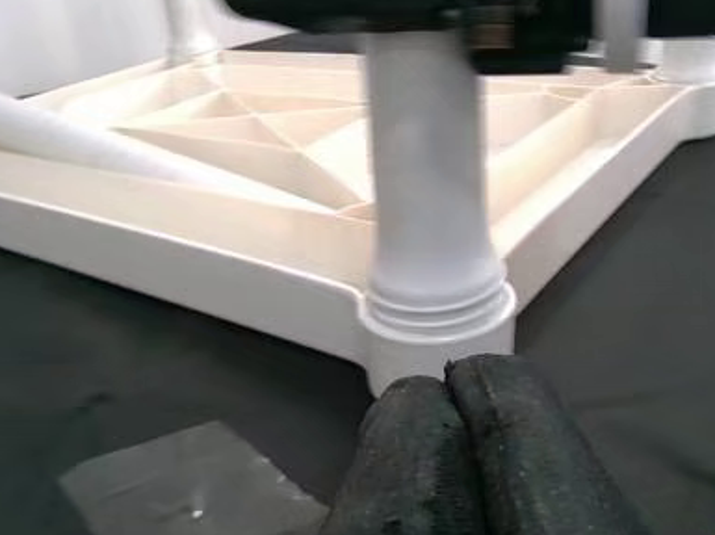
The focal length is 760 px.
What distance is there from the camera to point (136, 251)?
35.8 cm

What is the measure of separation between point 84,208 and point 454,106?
0.263 m

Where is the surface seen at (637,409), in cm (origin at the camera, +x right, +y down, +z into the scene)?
(10.1, 5.1, 26.4)

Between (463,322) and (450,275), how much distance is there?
0.017 metres

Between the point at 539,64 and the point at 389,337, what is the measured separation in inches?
4.14

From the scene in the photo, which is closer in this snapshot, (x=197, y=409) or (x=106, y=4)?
(x=197, y=409)

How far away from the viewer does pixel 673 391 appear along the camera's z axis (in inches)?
10.70

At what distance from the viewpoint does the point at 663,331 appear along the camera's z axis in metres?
0.308

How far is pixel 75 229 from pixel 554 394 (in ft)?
1.109

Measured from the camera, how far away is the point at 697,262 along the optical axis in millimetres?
359

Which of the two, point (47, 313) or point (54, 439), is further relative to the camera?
point (47, 313)

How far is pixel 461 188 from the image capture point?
0.243 metres

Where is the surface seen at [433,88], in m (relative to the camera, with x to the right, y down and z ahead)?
(0.022, -0.052, 0.221)

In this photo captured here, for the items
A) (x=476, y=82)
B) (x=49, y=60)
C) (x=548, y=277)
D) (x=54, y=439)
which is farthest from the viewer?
(x=49, y=60)

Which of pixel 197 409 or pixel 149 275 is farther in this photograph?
pixel 149 275

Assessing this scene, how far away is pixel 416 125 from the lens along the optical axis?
0.749 ft

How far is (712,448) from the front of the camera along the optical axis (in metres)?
0.241

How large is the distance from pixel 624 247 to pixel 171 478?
249 millimetres

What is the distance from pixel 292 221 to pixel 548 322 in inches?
4.77

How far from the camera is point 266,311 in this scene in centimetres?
32.0

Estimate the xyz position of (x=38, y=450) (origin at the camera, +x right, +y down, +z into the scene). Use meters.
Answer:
(-0.116, 0.067, 0.275)

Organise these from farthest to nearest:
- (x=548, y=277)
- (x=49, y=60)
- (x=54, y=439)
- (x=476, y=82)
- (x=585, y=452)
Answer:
(x=49, y=60), (x=548, y=277), (x=54, y=439), (x=476, y=82), (x=585, y=452)

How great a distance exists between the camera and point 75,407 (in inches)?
11.67
